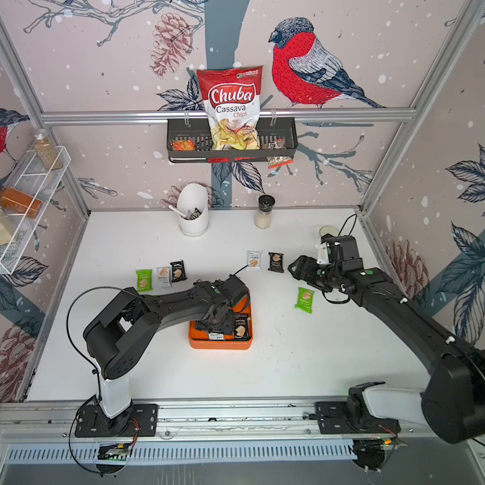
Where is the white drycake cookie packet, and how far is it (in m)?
(254, 257), 1.061 m
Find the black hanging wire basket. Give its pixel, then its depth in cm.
(188, 139), 94.1 cm
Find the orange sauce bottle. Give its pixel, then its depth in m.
(13, 199), 0.731 m
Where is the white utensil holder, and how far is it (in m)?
(192, 199), 1.092 m
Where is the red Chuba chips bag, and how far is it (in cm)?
(232, 95), 82.0 cm
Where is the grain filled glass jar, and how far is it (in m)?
(51, 160), 0.864 m
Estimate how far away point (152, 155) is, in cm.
108.7
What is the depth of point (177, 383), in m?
0.82
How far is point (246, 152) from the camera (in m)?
0.91
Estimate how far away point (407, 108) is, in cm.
94.6
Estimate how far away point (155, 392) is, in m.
0.82
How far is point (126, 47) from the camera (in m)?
0.82
